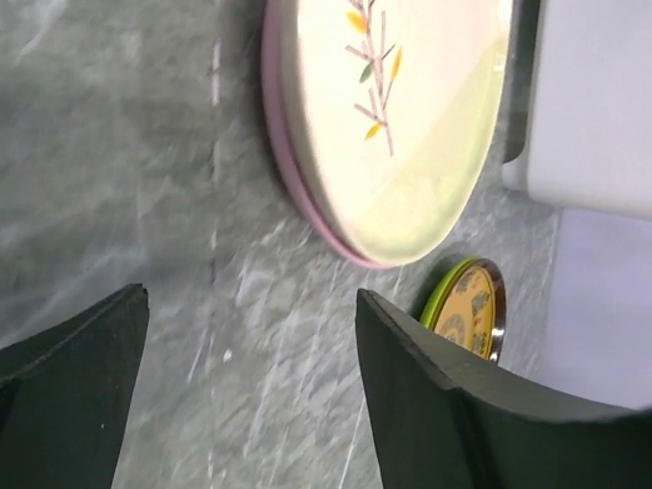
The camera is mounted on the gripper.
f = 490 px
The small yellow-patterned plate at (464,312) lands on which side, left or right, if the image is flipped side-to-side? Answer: Left
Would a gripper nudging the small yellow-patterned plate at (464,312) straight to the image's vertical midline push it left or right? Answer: Left
